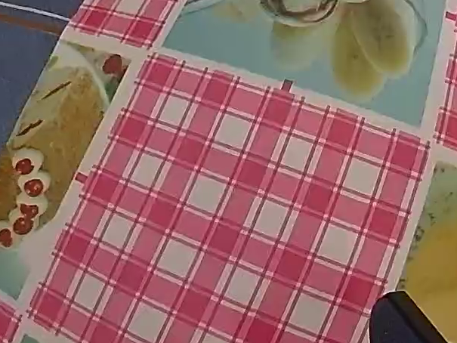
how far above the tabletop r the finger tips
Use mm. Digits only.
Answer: 33
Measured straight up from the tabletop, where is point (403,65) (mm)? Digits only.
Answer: 0
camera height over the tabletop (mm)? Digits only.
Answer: 164
